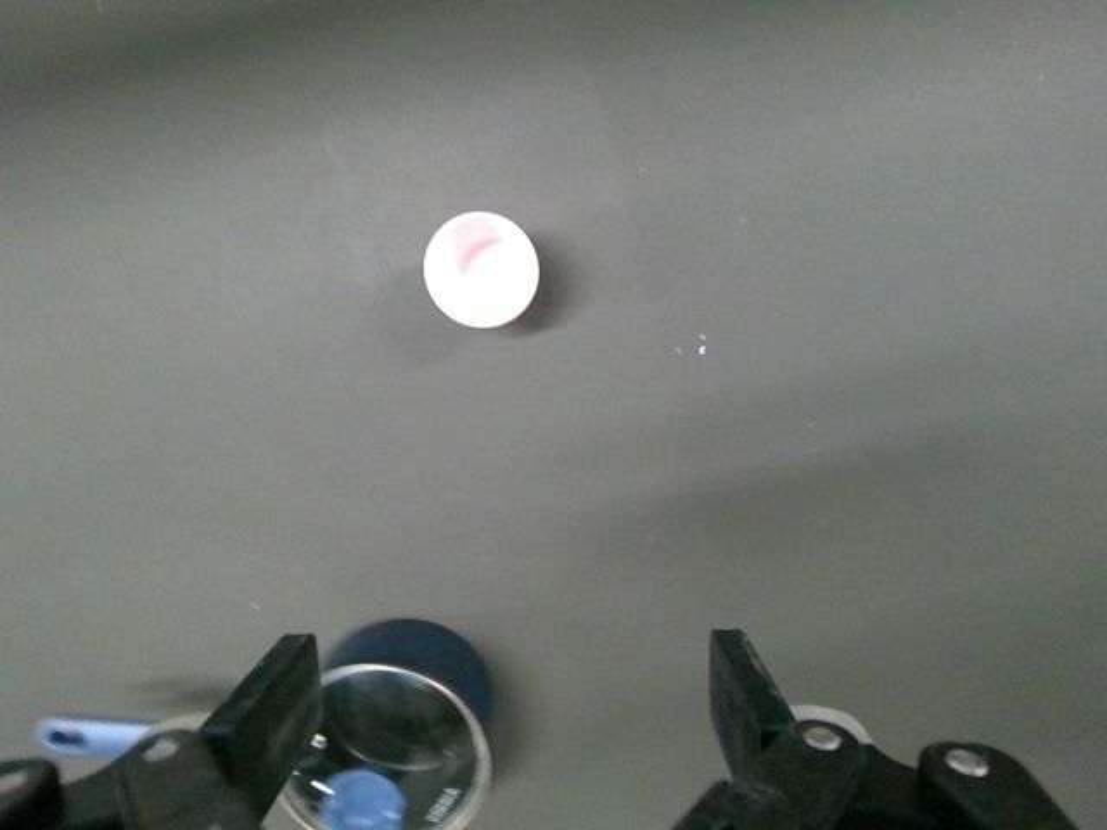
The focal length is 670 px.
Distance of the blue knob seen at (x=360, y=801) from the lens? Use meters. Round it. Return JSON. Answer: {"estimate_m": 0.52}
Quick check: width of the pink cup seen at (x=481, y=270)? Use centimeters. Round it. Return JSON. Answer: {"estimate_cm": 8}
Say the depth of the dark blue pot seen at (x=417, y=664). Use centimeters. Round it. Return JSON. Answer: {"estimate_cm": 52}
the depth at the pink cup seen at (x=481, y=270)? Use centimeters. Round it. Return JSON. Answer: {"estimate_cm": 48}
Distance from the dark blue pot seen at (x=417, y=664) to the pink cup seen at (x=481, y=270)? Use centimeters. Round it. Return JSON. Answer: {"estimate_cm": 31}
